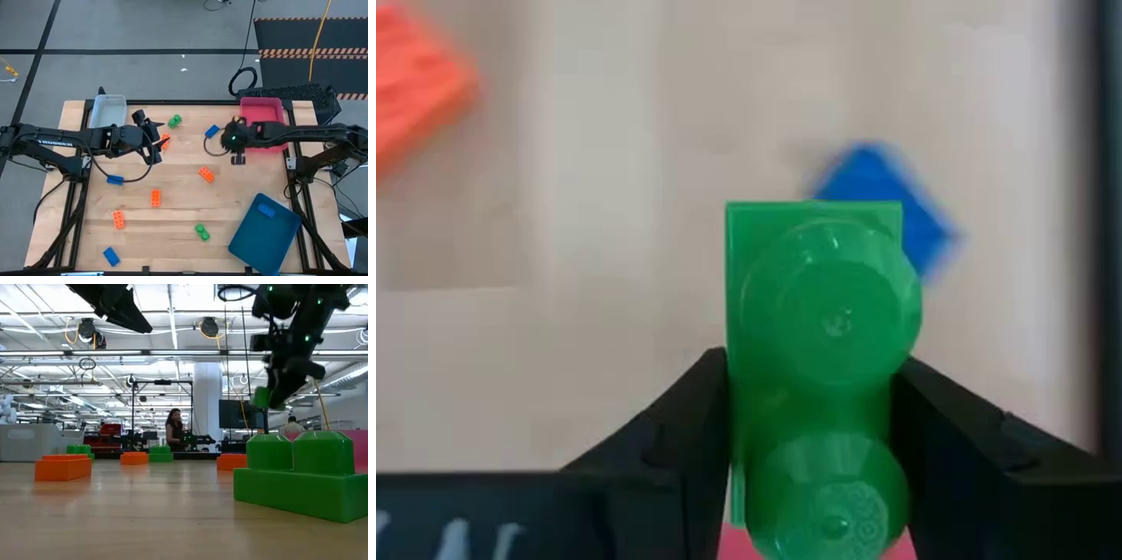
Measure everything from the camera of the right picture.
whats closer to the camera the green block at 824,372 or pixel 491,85 The green block at 824,372
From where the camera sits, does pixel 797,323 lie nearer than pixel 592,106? Yes
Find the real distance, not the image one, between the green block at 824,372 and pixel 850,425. Around 1.3 cm
